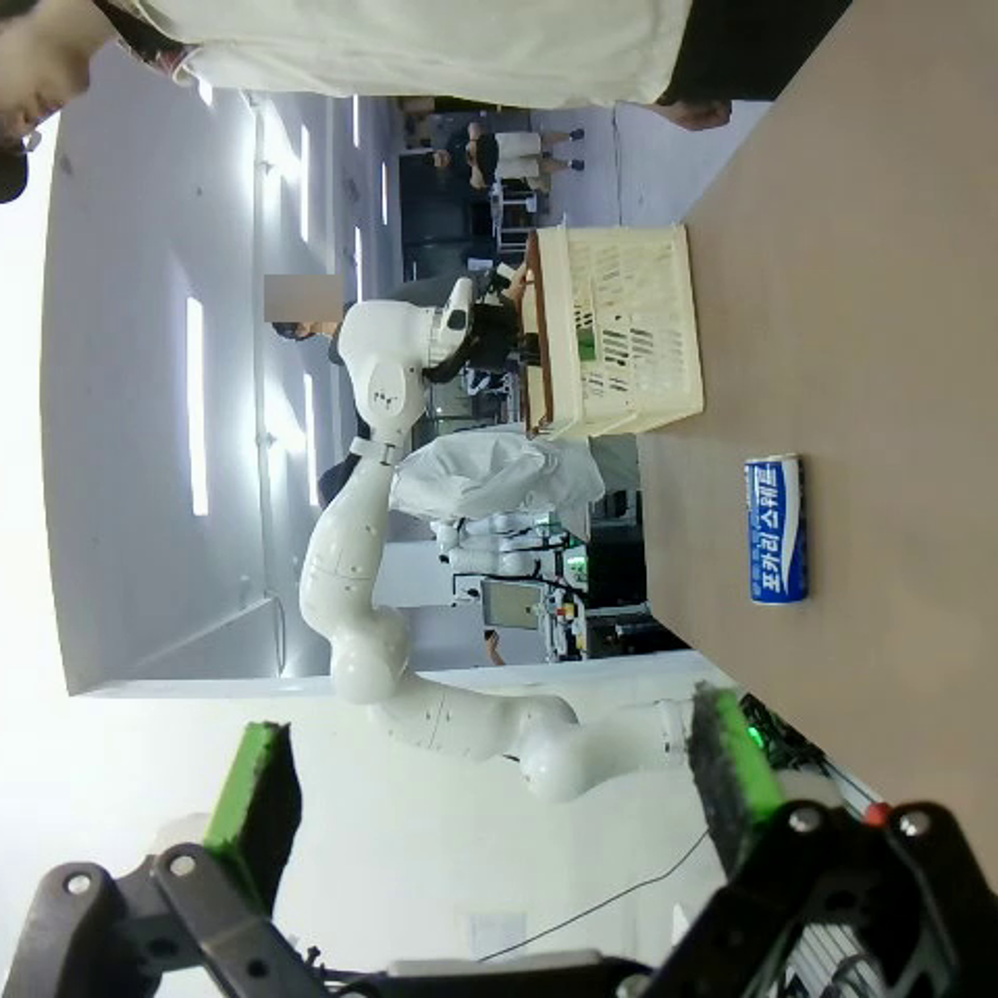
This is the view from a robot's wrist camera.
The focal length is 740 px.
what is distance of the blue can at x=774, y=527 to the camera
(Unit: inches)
Approx. 25.3 inches.
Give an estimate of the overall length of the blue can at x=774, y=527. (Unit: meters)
Approx. 0.131 meters.
